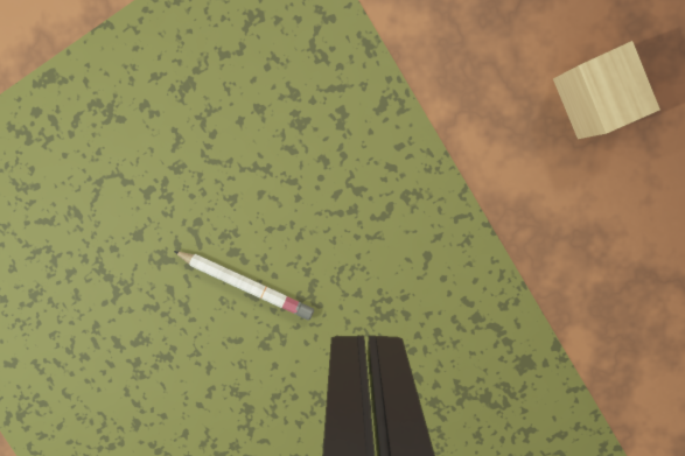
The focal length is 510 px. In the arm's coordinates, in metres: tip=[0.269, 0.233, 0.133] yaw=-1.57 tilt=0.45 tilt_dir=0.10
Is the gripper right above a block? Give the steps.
Block: pixel (607, 92)
Going straight down, the gripper lands at: (356, 244)
Gap right in the picture ≈ 0.132 m
Gap up in the picture ≈ 0.088 m
Picture right, in the arm's axes = (cos(yaw), sin(yaw)) = (cos(-1.57), sin(-1.57)) = (0.001, -1.000)
Picture up, in the arm's axes = (-sin(yaw), cos(yaw)) = (1.000, 0.001)
Move = gap right * picture right + gap up * picture up = 0.132 * (0.001, -1.000) + 0.088 * (1.000, 0.001) = (0.088, -0.132) m
Target = tip + move = (0.269, 0.233) + (0.088, -0.132) = (0.357, 0.101) m
Length of the move = sqrt(0.088^2 + (-0.132)^2) = 0.159 m
Lined up (within 0.02 m)? 0.159 >= 0.02, so no
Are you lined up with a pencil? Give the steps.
Pencil: pixel (247, 285)
Going straight down, the gripper lands at: (356, 244)
Gap right in the picture ≈ -0.069 m
Gap up in the picture ≈ -0.026 m
Picture right, in the arm's axes = (cos(yaw), sin(yaw)) = (cos(-1.57), sin(-1.57)) = (0.001, -1.000)
Picture up, in the arm's axes = (-sin(yaw), cos(yaw)) = (1.000, 0.001)
Move = gap right * picture right + gap up * picture up = -0.069 * (0.001, -1.000) + (-0.026) * (1.000, 0.001) = (-0.026, 0.069) m
Target = tip + move = (0.269, 0.233) + (-0.026, 0.069) = (0.243, 0.302) m
Length of the move = sqrt((-0.026)^2 + 0.069^2) = 0.074 m
Lined up (within 0.02 m)? 0.074 >= 0.02, so no
